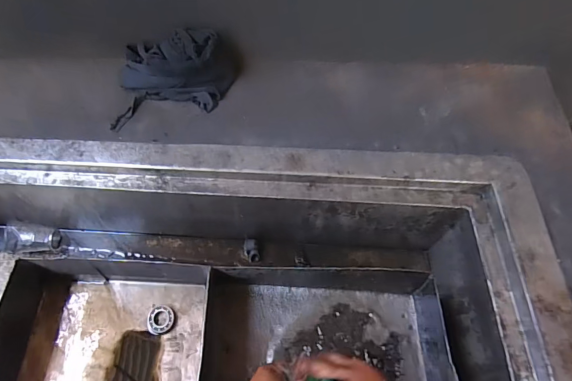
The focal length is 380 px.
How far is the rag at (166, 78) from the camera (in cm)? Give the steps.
Edge pixels: (120, 85), (238, 61)
True size ~ 20.4 cm
Apparent size = sqrt((238 - 120)**2 + (85 - 61)**2) = 120 px
Depth = focal length * true size / apparent size = 380 * 20.4 / 120 = 64.6 cm
